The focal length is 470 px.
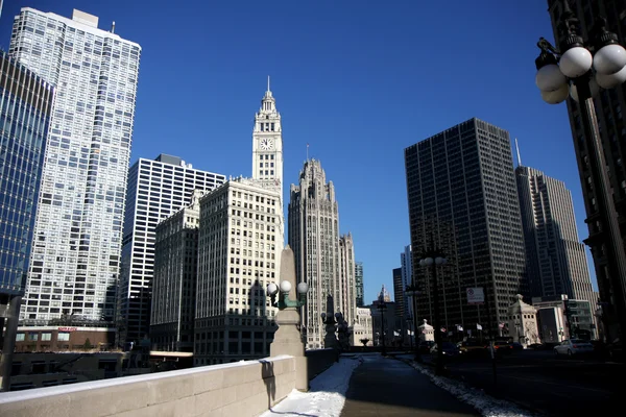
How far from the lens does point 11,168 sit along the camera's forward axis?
261 ft

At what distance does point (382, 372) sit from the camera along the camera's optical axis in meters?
26.3

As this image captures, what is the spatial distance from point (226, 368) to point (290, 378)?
24.3 ft

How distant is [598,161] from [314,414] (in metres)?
8.65

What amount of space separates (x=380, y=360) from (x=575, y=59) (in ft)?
129

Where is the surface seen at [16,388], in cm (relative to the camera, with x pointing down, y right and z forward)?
(3008, -4961, 7819)

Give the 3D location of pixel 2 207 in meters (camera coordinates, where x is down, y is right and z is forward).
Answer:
(-0.09, -51.21, 77.19)

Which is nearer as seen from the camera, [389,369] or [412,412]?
[412,412]

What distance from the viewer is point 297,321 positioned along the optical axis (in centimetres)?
1922

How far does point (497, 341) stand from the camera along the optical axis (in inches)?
1953

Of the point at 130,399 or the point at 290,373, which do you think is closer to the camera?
the point at 130,399

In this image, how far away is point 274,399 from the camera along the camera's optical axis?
1348 centimetres

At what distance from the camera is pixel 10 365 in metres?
73.0

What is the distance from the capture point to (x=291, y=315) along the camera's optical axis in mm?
19016

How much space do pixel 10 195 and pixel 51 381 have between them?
3224 cm

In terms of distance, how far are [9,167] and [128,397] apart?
289 ft

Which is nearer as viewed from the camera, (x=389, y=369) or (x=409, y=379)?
(x=409, y=379)

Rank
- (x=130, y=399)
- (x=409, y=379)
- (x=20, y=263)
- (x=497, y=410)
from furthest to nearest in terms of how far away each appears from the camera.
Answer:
1. (x=20, y=263)
2. (x=409, y=379)
3. (x=497, y=410)
4. (x=130, y=399)

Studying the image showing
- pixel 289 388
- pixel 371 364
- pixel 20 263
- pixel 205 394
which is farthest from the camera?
pixel 20 263

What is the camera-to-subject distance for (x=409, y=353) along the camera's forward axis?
64.8 m

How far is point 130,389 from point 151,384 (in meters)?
0.48

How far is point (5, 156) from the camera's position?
78.1 m

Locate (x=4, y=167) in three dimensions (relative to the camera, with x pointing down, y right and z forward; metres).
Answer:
(-6.85, -51.28, 77.81)
